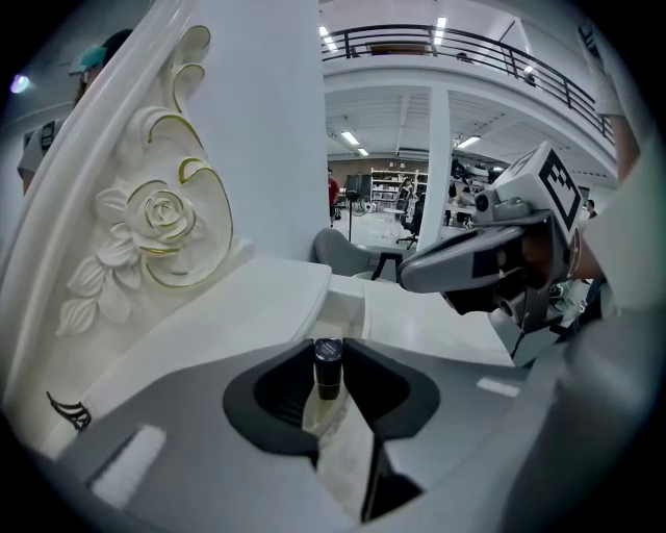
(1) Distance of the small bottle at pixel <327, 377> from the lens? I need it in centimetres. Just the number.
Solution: 9.3
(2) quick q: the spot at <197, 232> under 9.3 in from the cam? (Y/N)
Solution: Y
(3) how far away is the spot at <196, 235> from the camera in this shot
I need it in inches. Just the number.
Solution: 5.5
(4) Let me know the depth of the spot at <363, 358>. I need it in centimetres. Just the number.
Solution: 7.8
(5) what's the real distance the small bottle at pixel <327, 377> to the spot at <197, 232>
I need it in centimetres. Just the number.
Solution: 18.7
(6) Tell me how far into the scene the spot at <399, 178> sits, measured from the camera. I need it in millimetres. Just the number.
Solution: 3694
